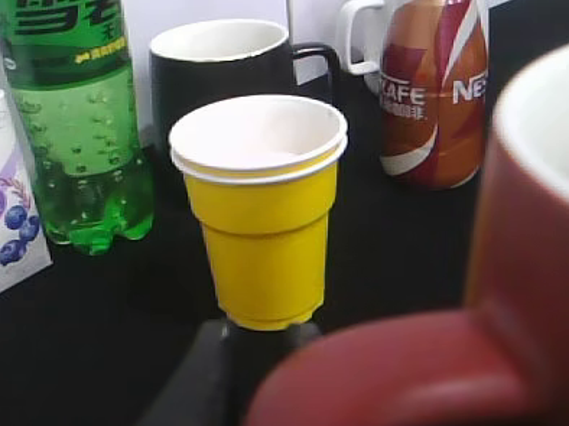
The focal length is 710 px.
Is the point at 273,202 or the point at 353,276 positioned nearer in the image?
the point at 273,202

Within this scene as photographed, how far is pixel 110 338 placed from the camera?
0.298 meters

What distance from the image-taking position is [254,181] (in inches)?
10.28

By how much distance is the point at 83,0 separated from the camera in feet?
0.979

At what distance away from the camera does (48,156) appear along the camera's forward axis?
334 millimetres

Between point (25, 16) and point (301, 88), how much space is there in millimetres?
277

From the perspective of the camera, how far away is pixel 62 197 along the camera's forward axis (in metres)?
0.345

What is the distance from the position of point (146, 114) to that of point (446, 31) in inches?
8.00

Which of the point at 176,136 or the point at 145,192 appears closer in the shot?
the point at 176,136

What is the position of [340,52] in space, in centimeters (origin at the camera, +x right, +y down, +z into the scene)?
(4.0, -11.5, 50.8)

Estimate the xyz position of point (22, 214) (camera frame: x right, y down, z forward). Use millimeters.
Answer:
(-123, 1, 327)

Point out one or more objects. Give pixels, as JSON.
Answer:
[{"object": "handle", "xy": [402, 390]}]

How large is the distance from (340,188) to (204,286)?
11.5 centimetres

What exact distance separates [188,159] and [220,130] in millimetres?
46

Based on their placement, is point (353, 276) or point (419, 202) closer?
point (353, 276)

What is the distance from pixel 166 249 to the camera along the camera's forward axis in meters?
0.356

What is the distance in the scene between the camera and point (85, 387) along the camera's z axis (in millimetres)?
273

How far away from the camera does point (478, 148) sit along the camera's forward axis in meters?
0.400
